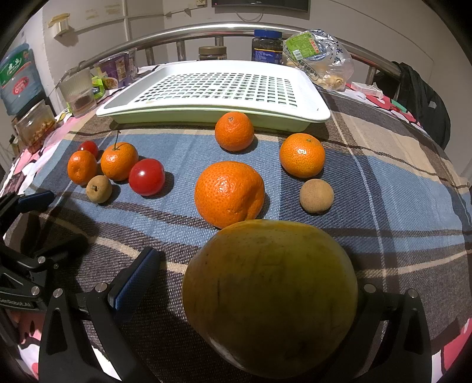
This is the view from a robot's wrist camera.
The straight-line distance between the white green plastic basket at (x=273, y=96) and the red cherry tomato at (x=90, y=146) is 0.257 metres.
